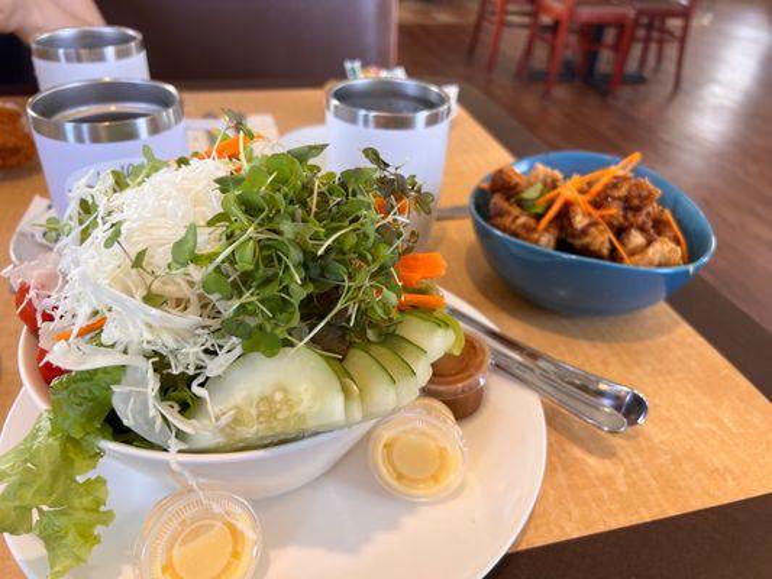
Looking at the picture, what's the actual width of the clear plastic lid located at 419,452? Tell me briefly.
The clear plastic lid located at 419,452 measures 4.4 cm across.

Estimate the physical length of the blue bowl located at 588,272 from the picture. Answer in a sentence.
The estimated length of the blue bowl located at 588,272 is 12.9 cm.

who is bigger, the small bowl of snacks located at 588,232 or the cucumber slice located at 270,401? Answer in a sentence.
In reality, between the small bowl of snacks located at 588,232 and the cucumber slice located at 270,401, the bigger object is the small bowl of snacks.

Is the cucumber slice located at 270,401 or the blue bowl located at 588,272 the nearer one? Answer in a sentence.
In this photo, of the cucumber slice located at 270,401 and the blue bowl located at 588,272, the one closer to the camera is the cucumber slice.

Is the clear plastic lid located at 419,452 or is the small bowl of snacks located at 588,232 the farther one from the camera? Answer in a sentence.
When the clear plastic lid located at 419,452 and the small bowl of snacks located at 588,232 are compared by camera distance, the farther is the small bowl of snacks.

